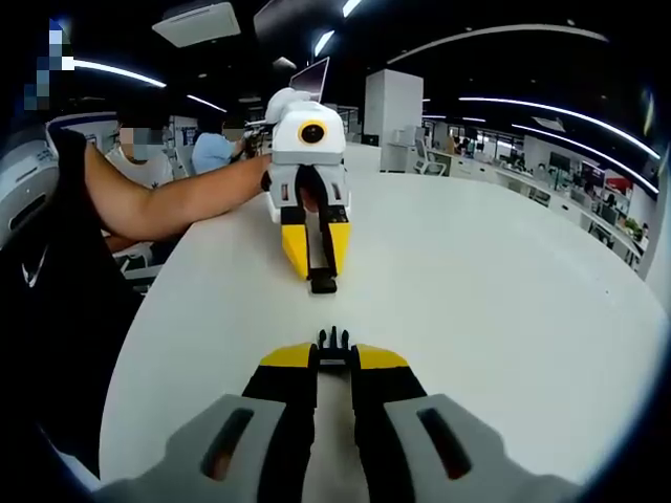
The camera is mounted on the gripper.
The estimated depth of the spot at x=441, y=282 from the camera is 19.8 cm.
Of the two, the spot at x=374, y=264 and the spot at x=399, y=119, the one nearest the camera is the spot at x=374, y=264.
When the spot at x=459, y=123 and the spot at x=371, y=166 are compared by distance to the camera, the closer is the spot at x=371, y=166.
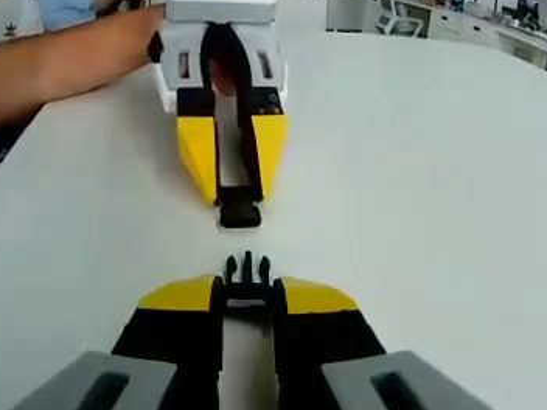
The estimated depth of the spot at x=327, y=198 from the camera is 19.5 cm.
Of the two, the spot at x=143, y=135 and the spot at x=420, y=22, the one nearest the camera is the spot at x=143, y=135.
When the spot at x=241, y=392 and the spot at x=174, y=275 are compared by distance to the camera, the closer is the spot at x=241, y=392.
